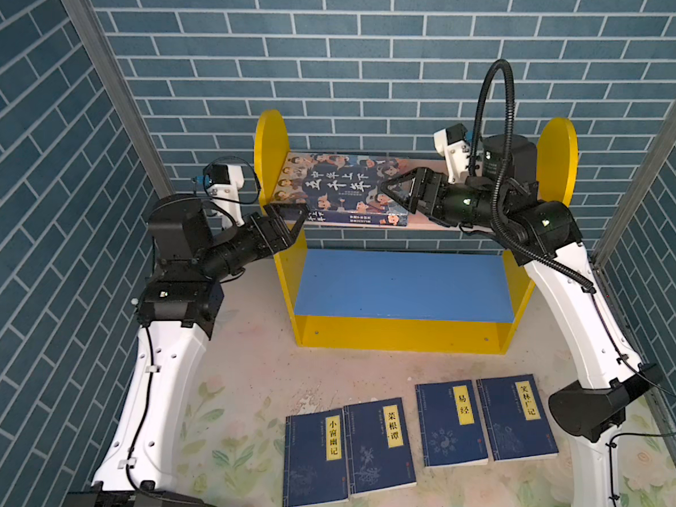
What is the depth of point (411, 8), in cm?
78.8
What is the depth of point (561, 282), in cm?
51.8
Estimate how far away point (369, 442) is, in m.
0.877
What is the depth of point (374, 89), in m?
0.910
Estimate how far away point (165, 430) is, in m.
0.432
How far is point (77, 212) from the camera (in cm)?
79.3
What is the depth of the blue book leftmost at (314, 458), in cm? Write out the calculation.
Edges: (282, 459), (347, 456)
True span ≈ 13.4 cm
Apparent span = sqrt((347 - 282)^2 + (459 - 456)^2) = 65 px
Focal length ≈ 420 px
Distance from the camera = focal length * true span / apparent span = 420 * 13.4 / 65 = 86.6 cm
